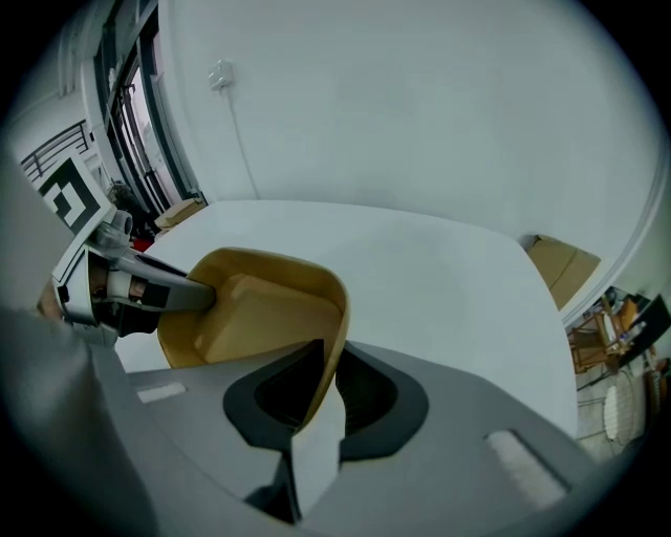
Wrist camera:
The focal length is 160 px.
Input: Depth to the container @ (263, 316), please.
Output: 146 millimeters
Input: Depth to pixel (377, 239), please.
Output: 277 millimeters
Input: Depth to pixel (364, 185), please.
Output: 436 millimeters
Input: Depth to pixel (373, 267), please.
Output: 227 millimeters
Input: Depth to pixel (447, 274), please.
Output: 197 millimeters
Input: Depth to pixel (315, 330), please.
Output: 134 millimeters
